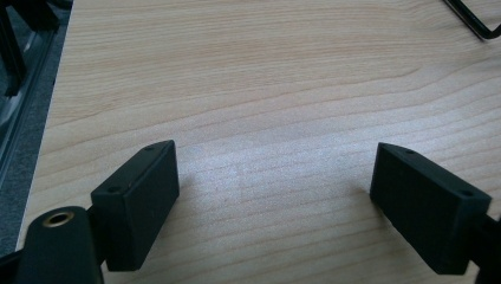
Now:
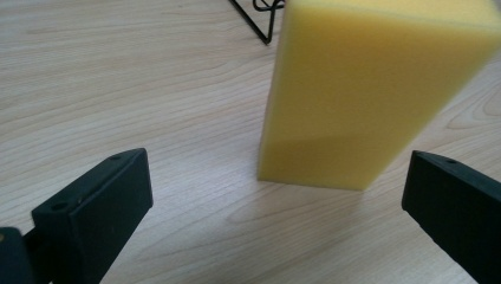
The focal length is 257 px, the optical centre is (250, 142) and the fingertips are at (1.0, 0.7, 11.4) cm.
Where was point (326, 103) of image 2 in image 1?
out of view
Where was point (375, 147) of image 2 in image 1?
out of view
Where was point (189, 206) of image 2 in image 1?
out of view
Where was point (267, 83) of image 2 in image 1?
[499, 116]
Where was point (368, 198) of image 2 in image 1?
out of view
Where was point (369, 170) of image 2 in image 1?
out of view
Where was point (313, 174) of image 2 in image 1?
out of view
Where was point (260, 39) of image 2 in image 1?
[469, 30]
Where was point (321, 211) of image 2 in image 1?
out of view
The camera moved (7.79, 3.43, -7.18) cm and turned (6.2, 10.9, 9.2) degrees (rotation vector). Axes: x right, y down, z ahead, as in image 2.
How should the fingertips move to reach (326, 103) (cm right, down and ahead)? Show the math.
In image 1: out of view, so can't triangulate
Estimated depth ≈ 10.7 cm
Right of the camera = (x − centre x) × depth / focal length = (326 − 250) × 10.7 / 257 = 3.2 cm
Down from the camera = (y − centre y) × depth / focal length = (103 − 142) × 10.7 / 257 = -1.6 cm
Offset = (right, down, depth) − fingertips = (3.2, -1.6, 10.7) − (1.0, 0.7, 11.4) = (2.2, -2.3, -0.7) cm
Is that point where the fingertips would close? no
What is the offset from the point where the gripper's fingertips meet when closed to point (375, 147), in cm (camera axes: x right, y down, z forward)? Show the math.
In image 1: out of view, so can't triangulate
Estimated depth ≈ 12.6 cm
Right of the camera = (x − centre x) × depth / focal length = (375 − 250) × 12.6 / 257 = 6.1 cm
Down from the camera = (y − centre y) × depth / focal length = (147 − 142) × 12.6 / 257 = 0.2 cm
Offset = (right, down, depth) − fingertips = (6.1, 0.2, 12.6) − (1.0, 0.7, 11.4) = (5.1, -0.5, 1.2) cm
Is that point where the fingertips would close? no
